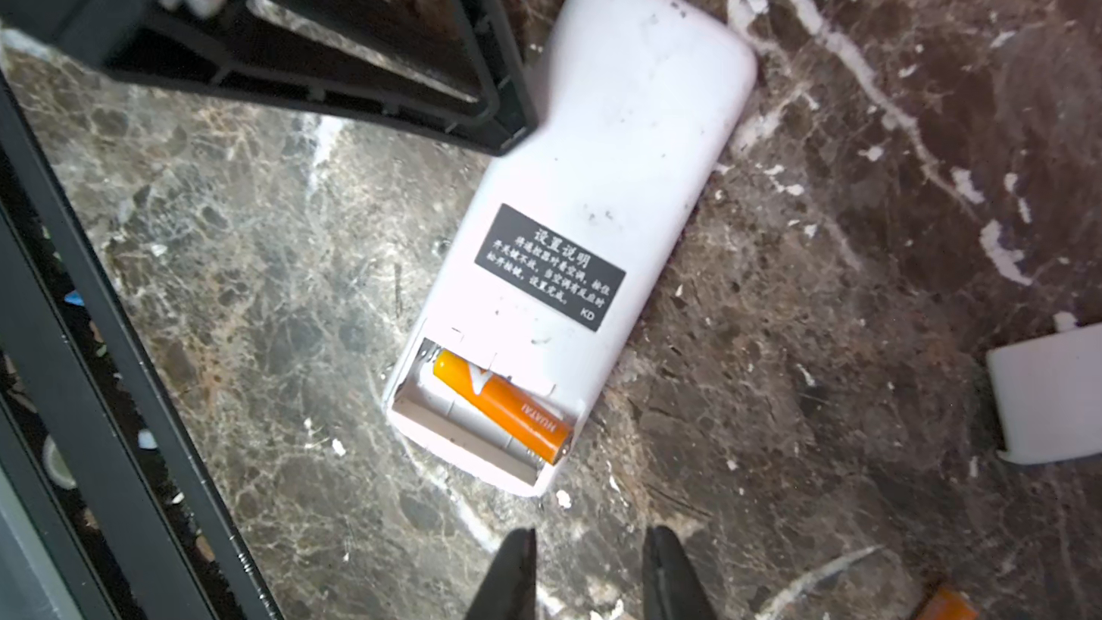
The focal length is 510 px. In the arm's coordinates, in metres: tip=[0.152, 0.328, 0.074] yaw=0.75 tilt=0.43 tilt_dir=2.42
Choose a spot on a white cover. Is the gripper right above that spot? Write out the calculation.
White cover: at (1083, 388)
Spot straight below the gripper: (588, 432)
Gap right in the image ~ 0.143 m
Gap up in the image ~ 0.016 m
Image right, in the arm's axes = (cos(yaw), sin(yaw)) = (cos(0.75), sin(0.75)) = (0.732, 0.682)
Image up, in the arm's axes = (-sin(yaw), cos(yaw)) = (-0.682, 0.732)
Move = gap right * image right + gap up * image up = 0.143 * (0.732, 0.682) + 0.016 * (-0.682, 0.732) = (0.094, 0.109) m
Goal = tip + move = (0.152, 0.328) + (0.094, 0.109) = (0.246, 0.437) m
Length of the move = sqrt(0.094**2 + 0.109**2) = 0.144 m
Lined up (within 0.02 m)? 0.144 >= 0.02, so no
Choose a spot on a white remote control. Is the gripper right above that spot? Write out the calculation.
White remote control: at (596, 170)
Spot straight below the gripper: (588, 432)
Gap right in the image ~ 0.002 m
Gap up in the image ~ 0.073 m
Image right, in the arm's axes = (cos(yaw), sin(yaw)) = (cos(0.75), sin(0.75)) = (0.732, 0.682)
Image up, in the arm's axes = (-sin(yaw), cos(yaw)) = (-0.682, 0.732)
Move = gap right * image right + gap up * image up = 0.002 * (0.732, 0.682) + 0.073 * (-0.682, 0.732) = (-0.048, 0.055) m
Goal = tip + move = (0.152, 0.328) + (-0.048, 0.055) = (0.104, 0.383) m
Length of the move = sqrt((-0.048)**2 + 0.055**2) = 0.073 m
Lined up (within 0.02 m)? 0.073 >= 0.02, so no
